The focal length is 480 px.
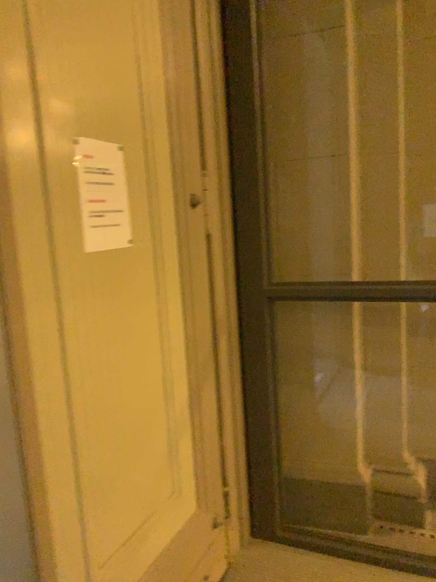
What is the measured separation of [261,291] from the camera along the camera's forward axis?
2.11 m

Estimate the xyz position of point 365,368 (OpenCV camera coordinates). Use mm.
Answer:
(705, 396, 2285)

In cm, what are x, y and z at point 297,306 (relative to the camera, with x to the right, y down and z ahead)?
(37, 10, 219)

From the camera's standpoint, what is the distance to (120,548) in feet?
4.70

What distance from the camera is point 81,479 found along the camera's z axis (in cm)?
128

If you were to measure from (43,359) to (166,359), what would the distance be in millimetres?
605

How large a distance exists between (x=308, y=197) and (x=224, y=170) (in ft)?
1.30

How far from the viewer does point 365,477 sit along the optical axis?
7.43ft

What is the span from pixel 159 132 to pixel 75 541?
125cm

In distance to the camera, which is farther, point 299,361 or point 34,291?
point 299,361

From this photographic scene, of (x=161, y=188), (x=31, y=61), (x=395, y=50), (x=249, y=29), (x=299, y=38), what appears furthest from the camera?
(x=395, y=50)

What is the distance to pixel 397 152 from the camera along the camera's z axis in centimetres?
223

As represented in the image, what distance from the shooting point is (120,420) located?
1.45m

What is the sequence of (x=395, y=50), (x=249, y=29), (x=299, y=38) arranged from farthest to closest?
(x=395, y=50) > (x=299, y=38) > (x=249, y=29)

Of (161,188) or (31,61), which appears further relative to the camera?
(161,188)

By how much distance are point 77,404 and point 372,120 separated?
1.78m

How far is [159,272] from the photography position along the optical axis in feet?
5.35

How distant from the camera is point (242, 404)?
7.03 feet

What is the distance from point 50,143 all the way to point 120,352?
0.63 m

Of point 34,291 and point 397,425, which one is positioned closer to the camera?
point 34,291

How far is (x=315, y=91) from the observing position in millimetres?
2043

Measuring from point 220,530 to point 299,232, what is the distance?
1.32 m

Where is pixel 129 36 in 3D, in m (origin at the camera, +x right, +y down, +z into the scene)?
(-0.27, -0.76, 1.48)
